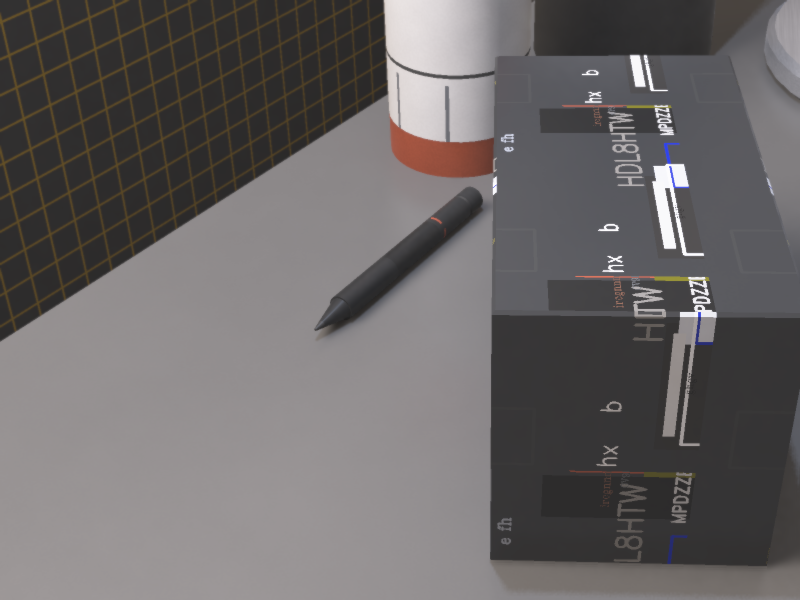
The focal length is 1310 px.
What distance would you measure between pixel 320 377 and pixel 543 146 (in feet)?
0.334

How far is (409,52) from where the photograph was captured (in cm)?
46.3

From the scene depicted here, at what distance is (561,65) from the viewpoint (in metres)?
0.381

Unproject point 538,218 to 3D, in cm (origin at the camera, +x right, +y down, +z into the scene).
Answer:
(3.3, -2.0, 31.5)

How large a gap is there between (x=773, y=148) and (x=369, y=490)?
232 mm

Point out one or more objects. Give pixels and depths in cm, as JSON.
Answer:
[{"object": "pen", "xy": [400, 257], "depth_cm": 43.0}]

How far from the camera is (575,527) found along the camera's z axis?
1.057 feet

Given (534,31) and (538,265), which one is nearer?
(538,265)

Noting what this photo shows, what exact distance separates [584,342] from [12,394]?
0.189 m

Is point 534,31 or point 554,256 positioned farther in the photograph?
point 534,31

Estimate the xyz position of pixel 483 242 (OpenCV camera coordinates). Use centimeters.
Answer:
(2.9, -2.0, 45.0)

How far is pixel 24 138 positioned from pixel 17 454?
514mm

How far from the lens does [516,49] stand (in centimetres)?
46.5

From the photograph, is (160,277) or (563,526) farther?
(160,277)

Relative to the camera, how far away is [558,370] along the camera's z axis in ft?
0.963

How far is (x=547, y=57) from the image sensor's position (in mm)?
386

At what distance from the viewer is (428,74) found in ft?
1.520

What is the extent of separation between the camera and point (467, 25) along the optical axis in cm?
45.0
